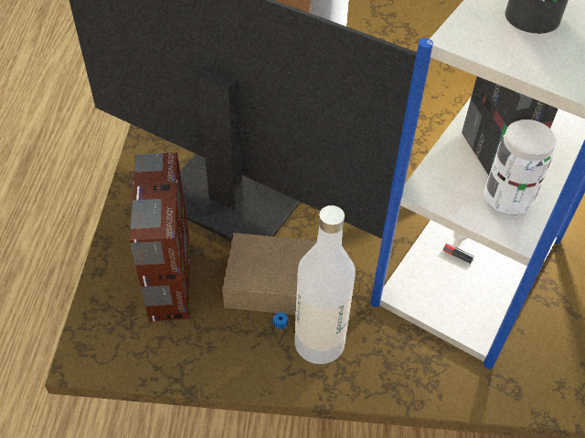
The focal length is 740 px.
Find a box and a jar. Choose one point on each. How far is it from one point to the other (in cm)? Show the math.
Box: at (263, 273), depth ≈ 113.6 cm
Jar: at (520, 166), depth ≈ 88.0 cm
Difference across the image ≈ 34.6 cm
Depth difference = 113.6 - 88.0 = 25.6 cm
Distance = √(difference across the image² + depth difference²) = √(34.6² + 25.6²) = 43.0 cm
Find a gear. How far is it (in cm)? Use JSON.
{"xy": [280, 320], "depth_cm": 113.1}
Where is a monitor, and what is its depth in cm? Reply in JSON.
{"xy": [254, 104], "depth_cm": 109.7}
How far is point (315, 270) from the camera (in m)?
0.946
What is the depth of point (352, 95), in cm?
98.1
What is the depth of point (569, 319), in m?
1.158
